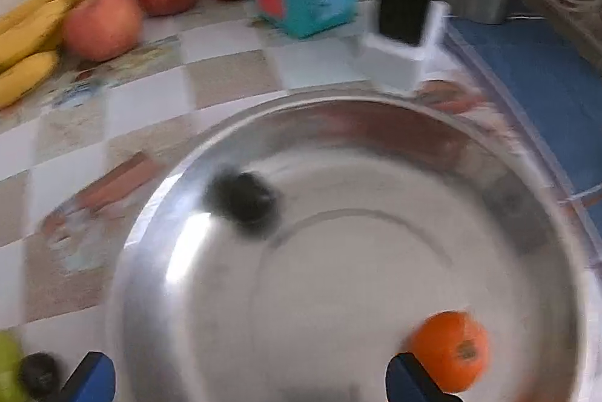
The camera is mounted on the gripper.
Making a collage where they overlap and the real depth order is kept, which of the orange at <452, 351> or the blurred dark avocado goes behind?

the blurred dark avocado

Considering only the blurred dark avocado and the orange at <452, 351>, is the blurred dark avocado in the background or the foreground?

the background

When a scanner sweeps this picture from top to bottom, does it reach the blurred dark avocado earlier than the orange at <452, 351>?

yes

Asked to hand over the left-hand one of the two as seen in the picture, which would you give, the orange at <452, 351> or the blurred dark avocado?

the blurred dark avocado

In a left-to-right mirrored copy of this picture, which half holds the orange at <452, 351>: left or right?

left

